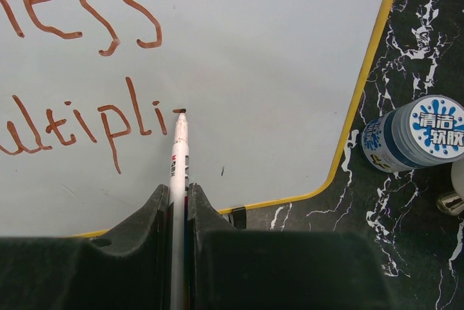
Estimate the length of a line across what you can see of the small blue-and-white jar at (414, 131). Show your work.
Physical size ≈ 6.1 cm
Edges: (409, 103), (421, 167)
Size in pixels = √((421 - 409)² + (167 - 103)²) = 65 px
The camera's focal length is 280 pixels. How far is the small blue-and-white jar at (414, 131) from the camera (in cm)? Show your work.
Distance from the camera = focal length · physical size / size in pixels = 280 · 6.1 / 65 = 26.3 cm
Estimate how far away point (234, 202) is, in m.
0.260
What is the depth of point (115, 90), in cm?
17.1
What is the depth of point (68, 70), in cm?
15.9
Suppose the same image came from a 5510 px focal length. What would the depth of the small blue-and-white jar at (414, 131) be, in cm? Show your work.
Distance from the camera = focal length · physical size / size in pixels = 5510 · 6.1 / 65 = 517.1 cm
